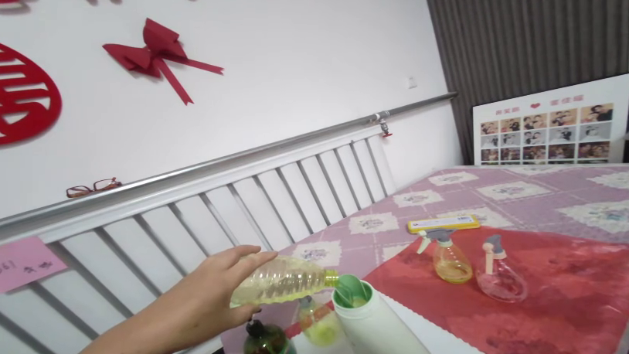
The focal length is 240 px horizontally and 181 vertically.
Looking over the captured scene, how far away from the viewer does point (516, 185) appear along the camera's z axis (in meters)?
0.971

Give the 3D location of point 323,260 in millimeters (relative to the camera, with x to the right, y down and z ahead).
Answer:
(33, 382, 809)

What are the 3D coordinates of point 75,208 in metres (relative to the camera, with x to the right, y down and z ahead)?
(-0.671, 0.117, 0.671)

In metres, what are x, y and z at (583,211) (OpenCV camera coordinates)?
(0.777, 0.135, 0.697)

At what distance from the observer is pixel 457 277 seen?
1.794ft

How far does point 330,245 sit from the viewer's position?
89.7 cm

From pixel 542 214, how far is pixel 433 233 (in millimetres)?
485

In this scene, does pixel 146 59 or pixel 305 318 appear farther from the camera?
pixel 146 59

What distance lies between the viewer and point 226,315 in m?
0.225

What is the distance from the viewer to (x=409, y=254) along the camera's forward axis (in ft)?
2.339

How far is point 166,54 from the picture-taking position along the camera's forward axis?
2.579ft

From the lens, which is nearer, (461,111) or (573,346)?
(573,346)

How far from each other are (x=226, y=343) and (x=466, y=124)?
5.943 ft

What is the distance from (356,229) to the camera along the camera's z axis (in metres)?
0.966

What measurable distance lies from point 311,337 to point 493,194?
915 millimetres

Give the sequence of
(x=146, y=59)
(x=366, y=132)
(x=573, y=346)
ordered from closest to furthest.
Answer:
(x=573, y=346)
(x=146, y=59)
(x=366, y=132)

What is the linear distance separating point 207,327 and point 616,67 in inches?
66.65

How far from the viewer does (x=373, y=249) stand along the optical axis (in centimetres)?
79.3

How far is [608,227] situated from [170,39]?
1.370 meters

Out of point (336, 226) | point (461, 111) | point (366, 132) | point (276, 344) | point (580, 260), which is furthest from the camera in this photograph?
point (461, 111)

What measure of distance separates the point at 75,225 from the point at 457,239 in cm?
109.9

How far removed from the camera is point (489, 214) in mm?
810

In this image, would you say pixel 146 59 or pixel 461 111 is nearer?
pixel 146 59
